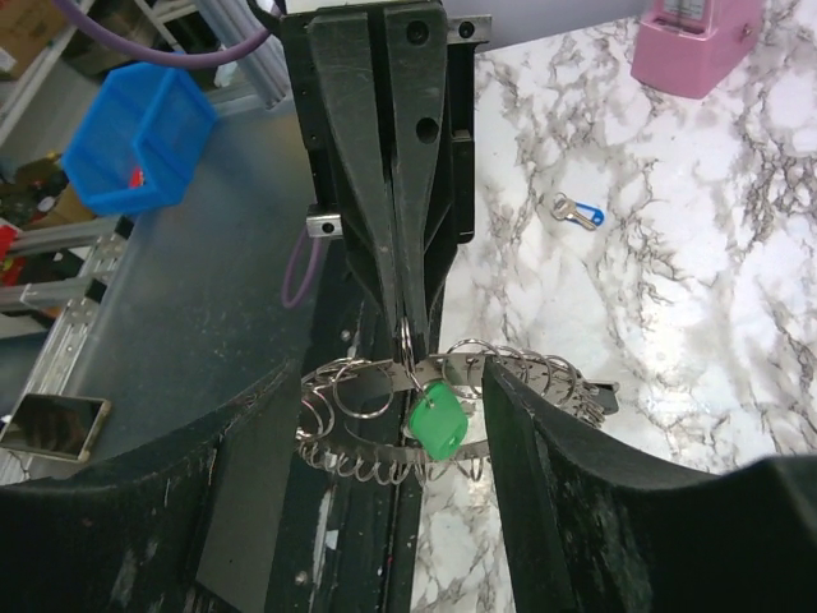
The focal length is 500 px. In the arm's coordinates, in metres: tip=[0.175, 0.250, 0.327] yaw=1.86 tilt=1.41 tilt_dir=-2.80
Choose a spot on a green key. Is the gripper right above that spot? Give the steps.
Green key: pixel (438, 422)
Spot straight below the gripper: (422, 407)
Offset right in the image ~ 0.004 m
Offset up in the image ~ -0.003 m
Image right, in the arm's axes = (cos(yaw), sin(yaw)) = (cos(1.86), sin(1.86)) = (-0.285, 0.958)
Image up, in the arm's axes = (-sin(yaw), cos(yaw)) = (-0.958, -0.285)
Move = offset right * image right + offset up * image up = 0.004 * (-0.285, 0.958) + (-0.003) * (-0.958, -0.285) = (0.002, 0.005) m
New position = tip + move = (0.175, 0.250) + (0.002, 0.005) = (0.177, 0.255) m
Distance to move = sqrt(0.002**2 + 0.005**2) = 0.005 m
Lined up (within 0.02 m)? 0.005 < 0.02, so yes
